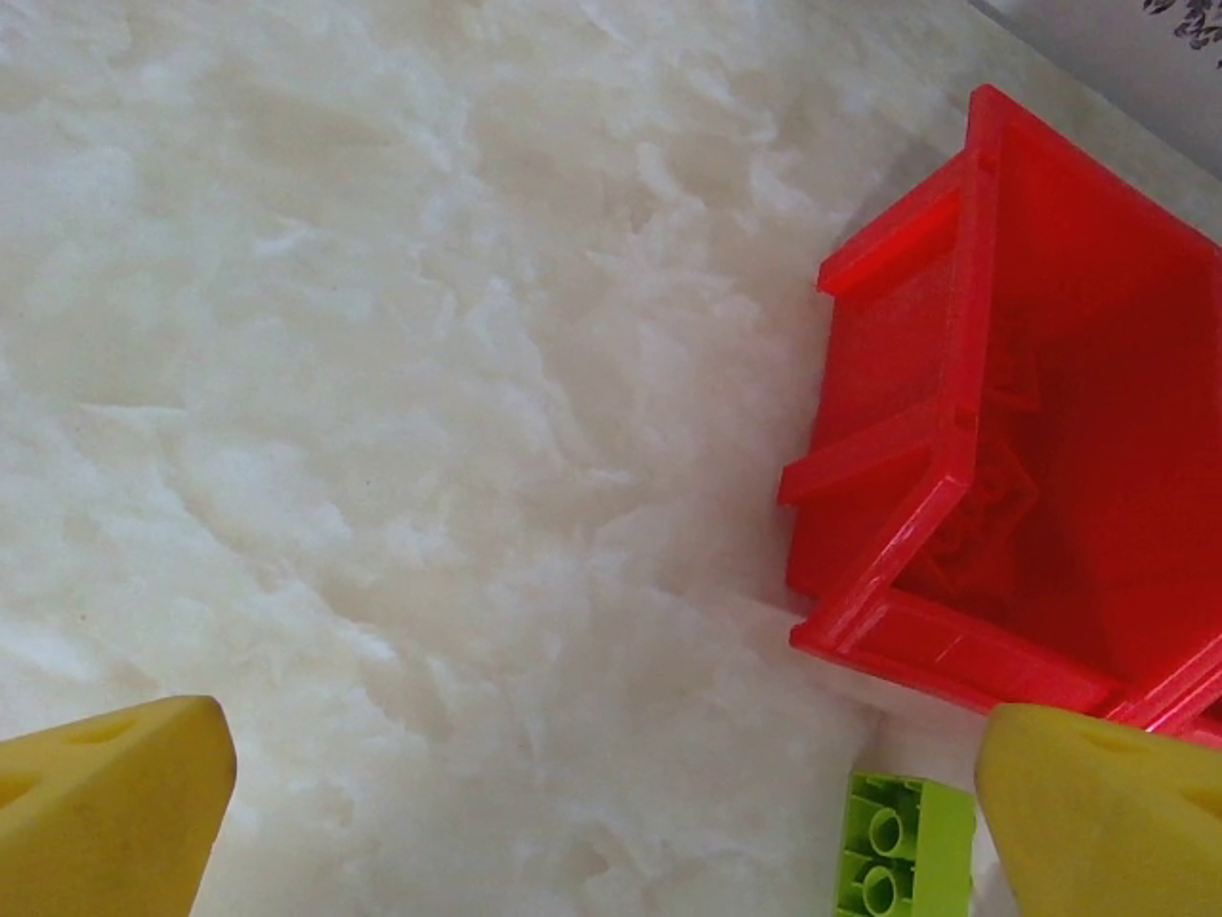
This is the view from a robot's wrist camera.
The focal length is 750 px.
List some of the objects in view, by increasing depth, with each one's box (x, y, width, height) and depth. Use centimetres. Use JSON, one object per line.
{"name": "green toy block", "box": [834, 772, 142, 145], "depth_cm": 21.1}
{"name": "red plastic bin", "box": [779, 86, 443, 655], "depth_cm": 27.0}

